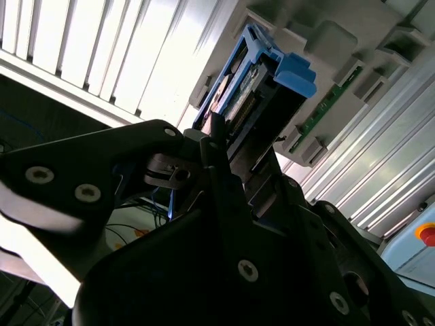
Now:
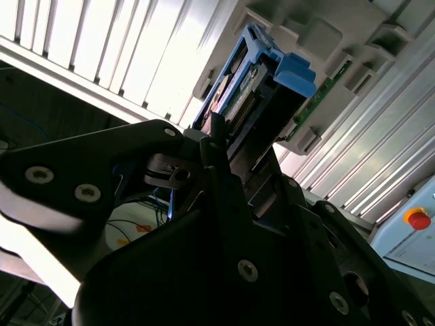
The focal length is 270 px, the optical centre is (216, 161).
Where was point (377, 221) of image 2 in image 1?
[385, 234]
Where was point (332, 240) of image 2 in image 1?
on the gripper
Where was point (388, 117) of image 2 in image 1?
[400, 126]
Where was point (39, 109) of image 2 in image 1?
[34, 111]
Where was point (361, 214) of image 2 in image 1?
[368, 227]
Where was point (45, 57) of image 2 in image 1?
[30, 62]
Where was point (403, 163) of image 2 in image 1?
[416, 173]
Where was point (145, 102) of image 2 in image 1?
[138, 110]
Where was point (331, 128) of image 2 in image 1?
[338, 137]
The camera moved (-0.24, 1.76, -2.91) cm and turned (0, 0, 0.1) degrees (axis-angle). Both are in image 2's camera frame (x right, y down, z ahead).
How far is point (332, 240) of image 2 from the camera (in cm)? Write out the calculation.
Same point in image 1: it moves with the camera, so can't triangulate
Depth ~ 10.9 cm
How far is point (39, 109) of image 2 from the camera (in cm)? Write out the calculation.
Same point in image 1: (34, 111)
Lens distortion: small
Without the rotation = (34, 111) rotated by (0, 0, -0.1) degrees = (34, 111)
Shift in x = 34 - 39 = -5 px, too small to triangulate
Depth ~ 134.3 cm
